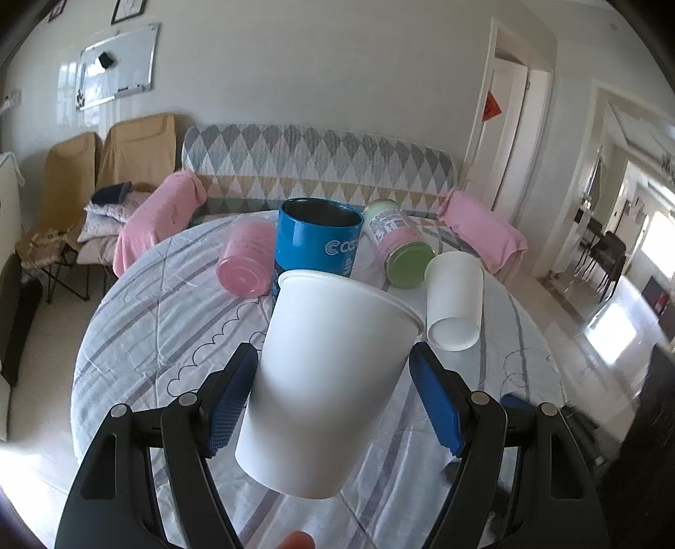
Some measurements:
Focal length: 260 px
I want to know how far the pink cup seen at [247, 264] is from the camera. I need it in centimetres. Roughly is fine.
23
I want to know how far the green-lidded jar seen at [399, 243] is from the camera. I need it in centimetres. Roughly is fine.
27
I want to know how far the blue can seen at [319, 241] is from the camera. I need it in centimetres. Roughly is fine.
17
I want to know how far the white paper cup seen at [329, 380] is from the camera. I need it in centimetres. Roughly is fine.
9
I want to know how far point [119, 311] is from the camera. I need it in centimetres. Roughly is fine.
20
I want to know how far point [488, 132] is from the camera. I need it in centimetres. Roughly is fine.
197
